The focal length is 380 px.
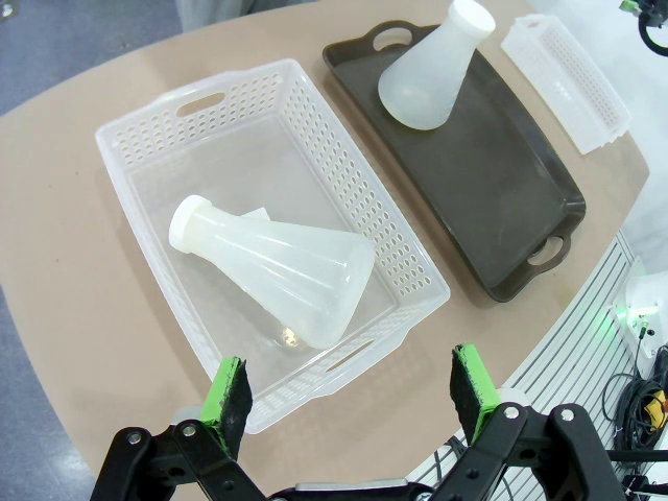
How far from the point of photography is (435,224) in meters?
0.440

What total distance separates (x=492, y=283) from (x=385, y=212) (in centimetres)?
18.5

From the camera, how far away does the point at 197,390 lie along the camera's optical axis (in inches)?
12.46

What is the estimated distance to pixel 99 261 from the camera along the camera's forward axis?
319 millimetres

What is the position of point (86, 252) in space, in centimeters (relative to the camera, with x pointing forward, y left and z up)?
(31.6, 24.3, 0.3)

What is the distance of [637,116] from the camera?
107.4 cm

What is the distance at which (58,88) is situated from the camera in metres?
0.345

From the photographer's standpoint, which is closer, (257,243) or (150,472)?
(150,472)

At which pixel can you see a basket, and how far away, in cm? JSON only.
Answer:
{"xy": [367, 183], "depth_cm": 34.9}

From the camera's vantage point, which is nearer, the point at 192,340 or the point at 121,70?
the point at 192,340

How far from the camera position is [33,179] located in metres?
0.314

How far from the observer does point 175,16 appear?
1.463 metres

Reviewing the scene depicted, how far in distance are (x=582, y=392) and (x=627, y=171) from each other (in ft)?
1.615

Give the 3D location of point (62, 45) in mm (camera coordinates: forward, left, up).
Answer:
(1236, 1270, 982)

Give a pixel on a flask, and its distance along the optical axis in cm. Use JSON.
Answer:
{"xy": [276, 273], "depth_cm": 29.0}

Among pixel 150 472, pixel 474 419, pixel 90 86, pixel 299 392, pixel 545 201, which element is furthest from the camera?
pixel 545 201

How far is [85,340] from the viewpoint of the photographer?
0.295 m

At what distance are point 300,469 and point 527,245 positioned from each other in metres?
0.399

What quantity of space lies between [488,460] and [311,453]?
294 mm
